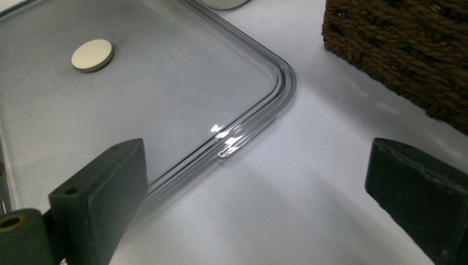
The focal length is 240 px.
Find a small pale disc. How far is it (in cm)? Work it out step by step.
Pixel: (93, 55)
Edges: (73, 65), (112, 46)
Apparent size = sqrt((112 - 73)^2 + (65 - 46)^2) = 43 px
Real size: about 3.5 cm
Depth = focal length * real size / apparent size = 240 * 3.5 / 43 = 19.5 cm
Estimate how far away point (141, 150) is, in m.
0.084
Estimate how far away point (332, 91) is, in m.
0.152
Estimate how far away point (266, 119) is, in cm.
14.5
